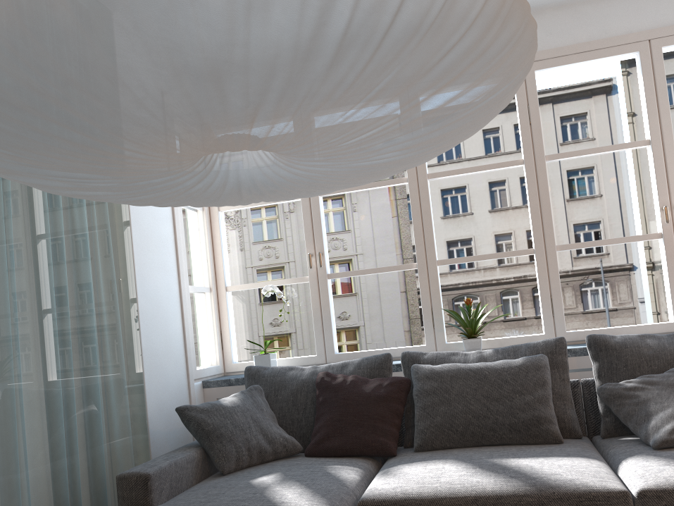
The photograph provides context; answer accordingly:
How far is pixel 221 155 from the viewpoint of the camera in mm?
1633

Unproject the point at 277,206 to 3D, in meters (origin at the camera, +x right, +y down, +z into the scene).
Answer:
(-6.13, -4.77, 64.47)

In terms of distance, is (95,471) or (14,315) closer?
(14,315)

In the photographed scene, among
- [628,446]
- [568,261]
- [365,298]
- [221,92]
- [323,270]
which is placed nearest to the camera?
[221,92]

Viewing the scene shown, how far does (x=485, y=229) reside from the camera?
57.9 metres

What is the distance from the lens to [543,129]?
2191 inches

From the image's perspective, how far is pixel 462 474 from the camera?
2327 millimetres

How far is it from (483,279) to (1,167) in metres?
58.1

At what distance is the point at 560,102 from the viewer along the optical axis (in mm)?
54904

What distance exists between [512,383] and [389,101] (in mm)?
1936

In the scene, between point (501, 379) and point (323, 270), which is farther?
point (323, 270)

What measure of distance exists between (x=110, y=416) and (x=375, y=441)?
1214 mm

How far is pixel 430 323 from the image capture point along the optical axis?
12.2 feet

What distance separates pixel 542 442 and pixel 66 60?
7.91ft

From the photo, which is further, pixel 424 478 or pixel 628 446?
pixel 628 446

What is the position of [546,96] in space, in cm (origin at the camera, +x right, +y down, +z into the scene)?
(1836, -1370, 5552)

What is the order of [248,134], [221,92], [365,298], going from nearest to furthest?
[221,92]
[248,134]
[365,298]

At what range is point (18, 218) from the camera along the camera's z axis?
96.0 inches

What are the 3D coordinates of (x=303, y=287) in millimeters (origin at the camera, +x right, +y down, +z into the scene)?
(-3354, 3481, 63159)

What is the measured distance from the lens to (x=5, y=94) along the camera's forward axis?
1101mm

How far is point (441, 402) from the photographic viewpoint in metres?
2.85

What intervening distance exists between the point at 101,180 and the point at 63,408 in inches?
55.3

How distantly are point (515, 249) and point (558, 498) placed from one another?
56.6 metres
